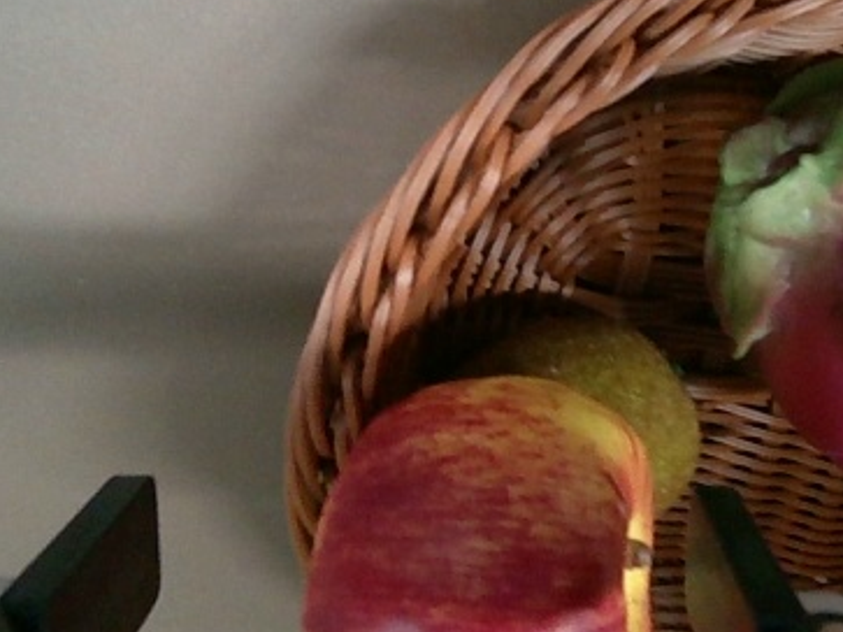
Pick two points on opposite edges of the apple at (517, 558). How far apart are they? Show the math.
Real size ~ 6.0 cm
Endpoints: (312, 558), (651, 558)
Apparent size = 651 - 312 = 339 px
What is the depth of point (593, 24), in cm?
17.1
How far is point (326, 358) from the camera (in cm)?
18.3
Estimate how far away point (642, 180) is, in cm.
23.8
